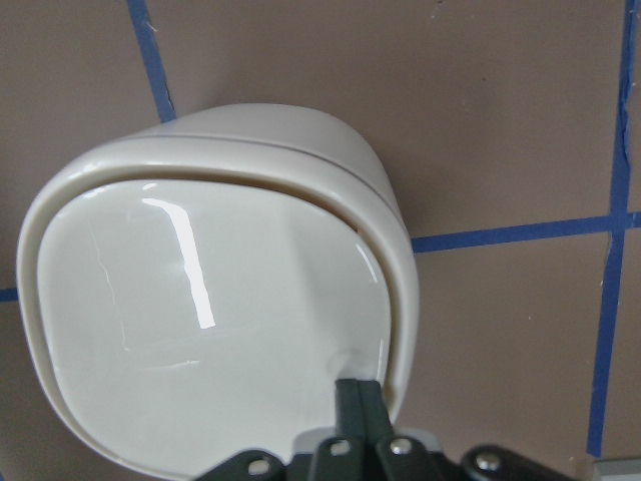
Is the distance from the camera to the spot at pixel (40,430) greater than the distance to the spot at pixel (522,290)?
Yes

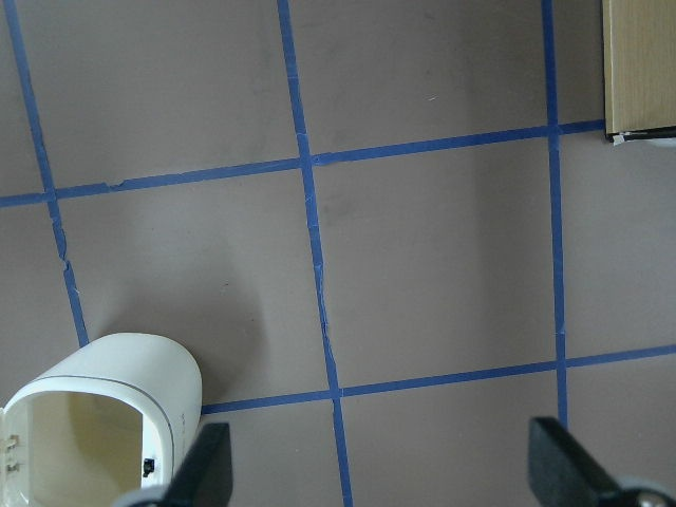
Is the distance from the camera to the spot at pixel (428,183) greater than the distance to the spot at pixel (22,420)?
Yes

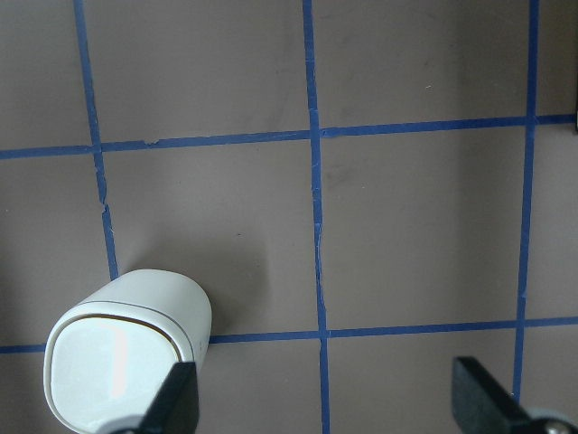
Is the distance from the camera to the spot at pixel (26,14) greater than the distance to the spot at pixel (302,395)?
No

